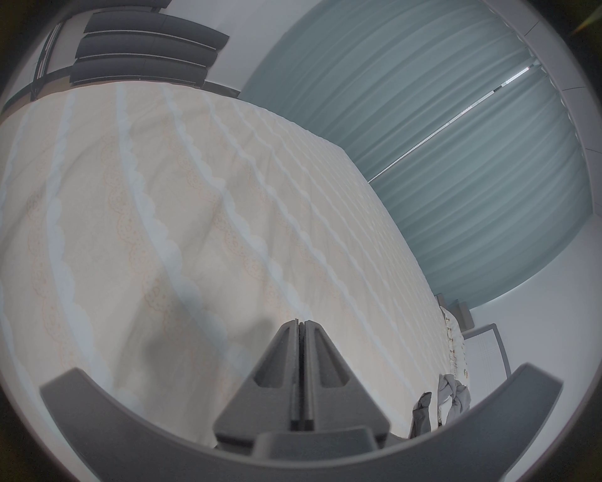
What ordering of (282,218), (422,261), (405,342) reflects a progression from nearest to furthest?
1. (282,218)
2. (405,342)
3. (422,261)

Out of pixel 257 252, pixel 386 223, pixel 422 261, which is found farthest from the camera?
pixel 422 261

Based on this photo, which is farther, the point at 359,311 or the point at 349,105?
the point at 349,105

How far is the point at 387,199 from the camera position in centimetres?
118.4

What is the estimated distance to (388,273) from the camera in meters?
0.396

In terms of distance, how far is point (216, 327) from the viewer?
0.324ft

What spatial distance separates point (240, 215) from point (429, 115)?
144.7 centimetres

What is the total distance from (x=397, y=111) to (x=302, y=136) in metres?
1.008

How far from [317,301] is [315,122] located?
1.491 meters

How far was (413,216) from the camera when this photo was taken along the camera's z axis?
113.4cm

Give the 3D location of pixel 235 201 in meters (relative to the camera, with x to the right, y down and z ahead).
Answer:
(-0.069, -0.042, 0.165)

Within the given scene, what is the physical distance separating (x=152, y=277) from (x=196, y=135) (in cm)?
19.0

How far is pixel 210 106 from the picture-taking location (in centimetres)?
21.6

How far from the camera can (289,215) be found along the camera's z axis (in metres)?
0.220

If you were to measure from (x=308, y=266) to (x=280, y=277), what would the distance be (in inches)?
1.88

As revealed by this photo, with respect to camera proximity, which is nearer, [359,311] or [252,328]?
[252,328]

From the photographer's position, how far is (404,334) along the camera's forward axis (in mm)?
301

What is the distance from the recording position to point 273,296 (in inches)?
5.63

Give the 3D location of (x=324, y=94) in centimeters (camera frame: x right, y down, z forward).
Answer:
(19.9, -121.1, 104.9)

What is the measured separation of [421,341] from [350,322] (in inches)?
15.63

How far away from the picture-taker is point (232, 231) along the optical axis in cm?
14.7

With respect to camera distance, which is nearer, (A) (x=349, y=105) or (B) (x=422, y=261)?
(A) (x=349, y=105)

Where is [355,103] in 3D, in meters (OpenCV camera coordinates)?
(0.426, -1.062, 0.986)
